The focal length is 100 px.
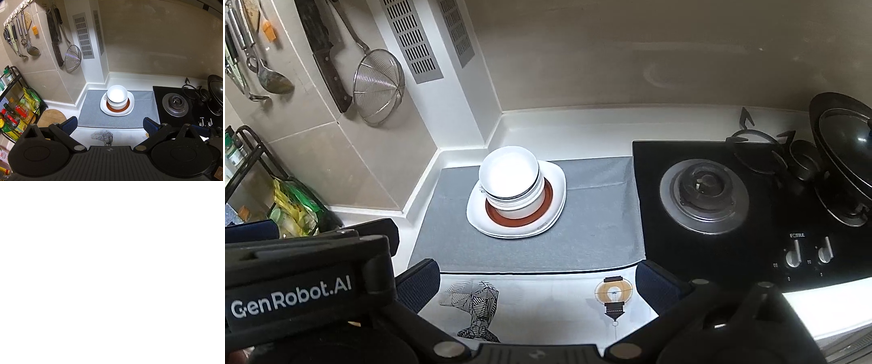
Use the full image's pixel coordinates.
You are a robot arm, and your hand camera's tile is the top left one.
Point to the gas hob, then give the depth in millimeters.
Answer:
[175, 104], 610 millimeters

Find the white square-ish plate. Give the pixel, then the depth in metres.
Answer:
(130,100), 0.691 metres

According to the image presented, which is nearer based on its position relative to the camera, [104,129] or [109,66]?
[104,129]

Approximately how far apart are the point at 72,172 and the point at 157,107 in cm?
69.6

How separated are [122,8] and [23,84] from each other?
896mm

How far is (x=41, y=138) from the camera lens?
0.208ft

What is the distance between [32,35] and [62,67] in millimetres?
255

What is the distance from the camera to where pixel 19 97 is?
2.095 ft

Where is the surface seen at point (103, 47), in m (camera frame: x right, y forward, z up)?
(-0.046, 0.707, 0.332)

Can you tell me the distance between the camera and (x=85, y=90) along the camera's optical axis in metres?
0.802

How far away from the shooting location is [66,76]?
0.570 meters

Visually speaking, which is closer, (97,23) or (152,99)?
(97,23)

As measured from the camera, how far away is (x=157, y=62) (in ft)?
2.424

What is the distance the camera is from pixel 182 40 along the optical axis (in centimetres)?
55.5

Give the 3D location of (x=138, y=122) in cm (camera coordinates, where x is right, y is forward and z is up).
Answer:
(16.9, 59.7, -17.0)

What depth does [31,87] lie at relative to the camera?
645mm

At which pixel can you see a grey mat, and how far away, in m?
(92,115), 0.667 m

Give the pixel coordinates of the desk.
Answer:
(125,136)

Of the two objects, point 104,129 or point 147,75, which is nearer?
point 104,129

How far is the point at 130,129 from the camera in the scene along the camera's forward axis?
0.578 m

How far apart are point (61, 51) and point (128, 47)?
18.37 inches
